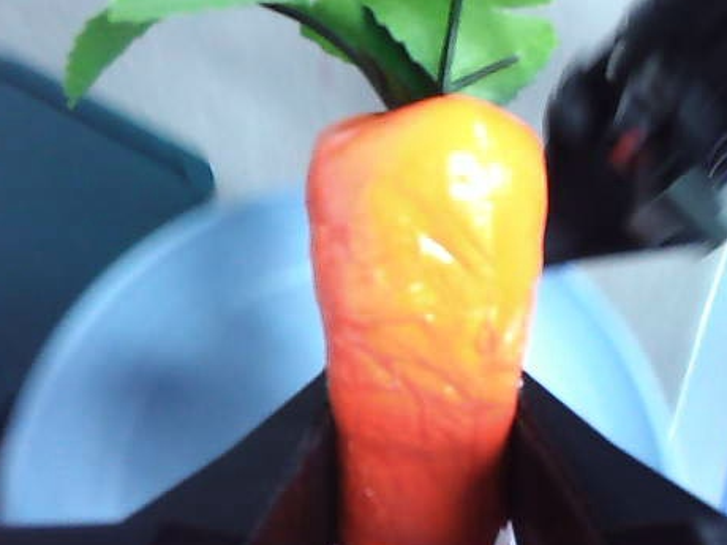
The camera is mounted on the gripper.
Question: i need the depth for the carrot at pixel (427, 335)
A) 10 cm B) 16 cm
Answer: A)

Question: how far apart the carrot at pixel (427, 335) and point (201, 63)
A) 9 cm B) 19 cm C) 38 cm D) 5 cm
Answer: C)

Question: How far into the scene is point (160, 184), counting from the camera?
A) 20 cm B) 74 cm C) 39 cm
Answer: C)

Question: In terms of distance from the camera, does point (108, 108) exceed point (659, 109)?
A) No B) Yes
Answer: B)

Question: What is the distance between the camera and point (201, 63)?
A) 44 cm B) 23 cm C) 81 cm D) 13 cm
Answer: A)

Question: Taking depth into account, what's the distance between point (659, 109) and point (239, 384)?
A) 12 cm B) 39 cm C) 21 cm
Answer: C)

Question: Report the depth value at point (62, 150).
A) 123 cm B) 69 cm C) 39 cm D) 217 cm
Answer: C)

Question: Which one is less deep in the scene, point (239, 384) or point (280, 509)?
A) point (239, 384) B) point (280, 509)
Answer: B)

